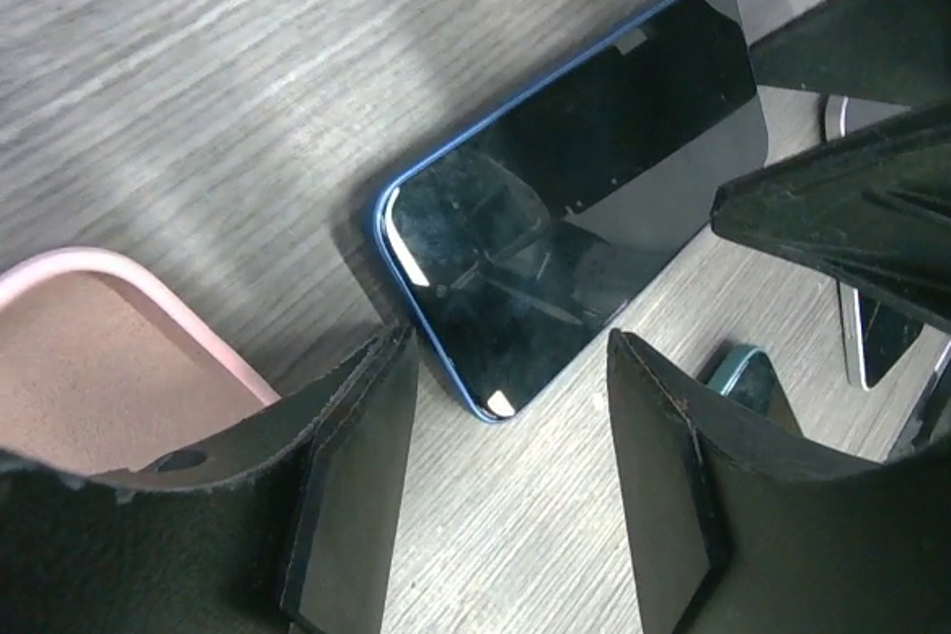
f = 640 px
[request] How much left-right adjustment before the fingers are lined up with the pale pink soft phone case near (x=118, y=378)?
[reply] 7 cm left
